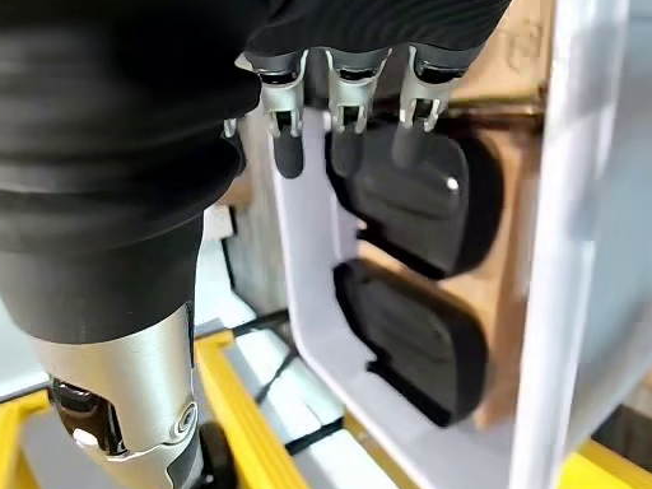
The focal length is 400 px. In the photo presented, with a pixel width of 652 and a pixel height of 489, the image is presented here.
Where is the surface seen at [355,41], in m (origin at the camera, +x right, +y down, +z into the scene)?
(0.006, -0.043, 0.085)

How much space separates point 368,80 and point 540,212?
0.509 feet

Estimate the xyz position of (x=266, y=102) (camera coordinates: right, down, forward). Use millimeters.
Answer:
(-21, -50, 141)

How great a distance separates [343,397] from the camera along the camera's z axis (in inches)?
20.56

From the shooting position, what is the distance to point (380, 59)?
119 millimetres

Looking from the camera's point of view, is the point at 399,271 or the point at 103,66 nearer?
the point at 103,66

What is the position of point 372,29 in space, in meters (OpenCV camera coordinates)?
(0.010, -0.044, 0.082)

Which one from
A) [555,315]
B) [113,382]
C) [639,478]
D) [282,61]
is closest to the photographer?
[113,382]

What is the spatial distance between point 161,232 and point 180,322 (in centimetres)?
2.4

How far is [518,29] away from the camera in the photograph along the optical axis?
25.0 centimetres

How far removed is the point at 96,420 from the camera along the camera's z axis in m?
0.08

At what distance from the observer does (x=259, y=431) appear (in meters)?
0.69

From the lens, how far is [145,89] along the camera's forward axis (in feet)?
0.16

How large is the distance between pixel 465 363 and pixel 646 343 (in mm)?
207

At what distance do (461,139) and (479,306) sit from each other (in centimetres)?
15.5

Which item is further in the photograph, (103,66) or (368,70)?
(368,70)

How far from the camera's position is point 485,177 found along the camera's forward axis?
0.31 metres

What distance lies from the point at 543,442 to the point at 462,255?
145mm

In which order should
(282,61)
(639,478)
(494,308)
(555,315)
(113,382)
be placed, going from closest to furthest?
(113,382) → (282,61) → (555,315) → (494,308) → (639,478)

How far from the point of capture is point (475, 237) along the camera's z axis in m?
0.33

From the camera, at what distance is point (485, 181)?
30.6 centimetres

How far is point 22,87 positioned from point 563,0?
233 millimetres

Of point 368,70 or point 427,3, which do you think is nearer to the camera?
point 427,3
